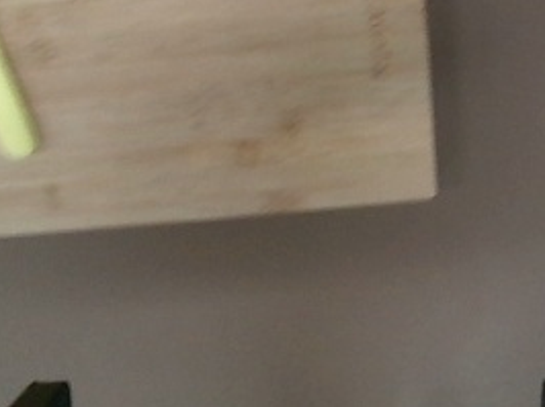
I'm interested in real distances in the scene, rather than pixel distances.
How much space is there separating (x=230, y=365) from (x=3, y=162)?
21.6cm

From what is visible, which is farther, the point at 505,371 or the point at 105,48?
the point at 505,371

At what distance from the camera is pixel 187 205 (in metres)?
0.499

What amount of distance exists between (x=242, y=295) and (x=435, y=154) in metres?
0.171

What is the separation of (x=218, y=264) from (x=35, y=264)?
0.120 m

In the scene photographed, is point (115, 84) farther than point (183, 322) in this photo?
No

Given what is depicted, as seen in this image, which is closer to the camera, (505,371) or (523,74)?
(523,74)

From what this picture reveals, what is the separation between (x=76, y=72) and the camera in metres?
0.451

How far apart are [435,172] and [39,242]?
259 millimetres

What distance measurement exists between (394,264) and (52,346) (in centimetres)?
24.8

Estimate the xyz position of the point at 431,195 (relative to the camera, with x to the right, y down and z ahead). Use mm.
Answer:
(97, -5, 481)

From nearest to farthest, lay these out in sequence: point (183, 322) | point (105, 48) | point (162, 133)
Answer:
point (105, 48), point (162, 133), point (183, 322)

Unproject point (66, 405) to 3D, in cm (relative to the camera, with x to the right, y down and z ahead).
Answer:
(-3.9, 3.8, 16.2)

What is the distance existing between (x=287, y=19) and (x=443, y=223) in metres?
0.175

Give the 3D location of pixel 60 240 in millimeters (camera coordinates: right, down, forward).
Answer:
(-135, 22, 537)

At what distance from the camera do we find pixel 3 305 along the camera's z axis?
0.573 m

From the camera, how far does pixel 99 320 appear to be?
575mm

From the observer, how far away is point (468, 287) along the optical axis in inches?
21.16

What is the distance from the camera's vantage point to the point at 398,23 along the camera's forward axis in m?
0.418

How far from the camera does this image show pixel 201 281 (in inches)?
21.59

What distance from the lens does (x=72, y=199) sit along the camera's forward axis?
50.2 cm

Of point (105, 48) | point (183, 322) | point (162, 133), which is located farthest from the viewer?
point (183, 322)

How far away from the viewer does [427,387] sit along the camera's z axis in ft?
1.944
